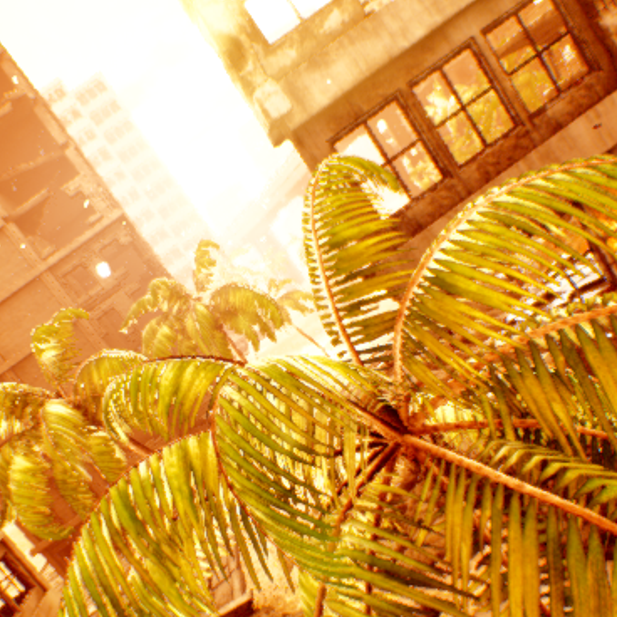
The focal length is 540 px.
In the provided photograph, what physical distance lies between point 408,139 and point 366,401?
71226 mm

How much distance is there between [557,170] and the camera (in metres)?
2.91

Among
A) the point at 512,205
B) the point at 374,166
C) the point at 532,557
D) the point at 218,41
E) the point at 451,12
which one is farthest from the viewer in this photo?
the point at 451,12

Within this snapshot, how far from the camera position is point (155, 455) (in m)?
3.27

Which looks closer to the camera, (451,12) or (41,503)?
(451,12)

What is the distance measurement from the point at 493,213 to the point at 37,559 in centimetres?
4884

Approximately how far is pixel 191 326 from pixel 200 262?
2899 mm

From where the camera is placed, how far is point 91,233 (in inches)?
1143

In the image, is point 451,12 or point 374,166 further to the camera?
point 451,12

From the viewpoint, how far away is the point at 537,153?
8.97 meters

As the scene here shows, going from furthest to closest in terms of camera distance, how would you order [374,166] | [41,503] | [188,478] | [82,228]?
[82,228] → [41,503] → [374,166] → [188,478]

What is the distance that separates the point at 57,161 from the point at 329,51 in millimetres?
30835

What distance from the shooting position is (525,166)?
8933 mm

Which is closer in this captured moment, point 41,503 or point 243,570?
point 41,503

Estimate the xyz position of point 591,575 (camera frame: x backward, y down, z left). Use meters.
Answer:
(-2.34, 1.18, -1.23)

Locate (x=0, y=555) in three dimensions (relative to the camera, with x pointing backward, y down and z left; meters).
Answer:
(-15.37, 7.84, 9.75)

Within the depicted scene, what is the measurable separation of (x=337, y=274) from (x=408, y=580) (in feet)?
7.70

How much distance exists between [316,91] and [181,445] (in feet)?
21.1

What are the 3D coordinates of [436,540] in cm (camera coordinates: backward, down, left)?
(-1264, 565, -305)

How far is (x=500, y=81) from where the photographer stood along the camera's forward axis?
8.99 m

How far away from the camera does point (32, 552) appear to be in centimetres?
2807

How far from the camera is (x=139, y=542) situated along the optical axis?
2941 millimetres

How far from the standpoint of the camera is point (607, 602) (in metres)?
2.28
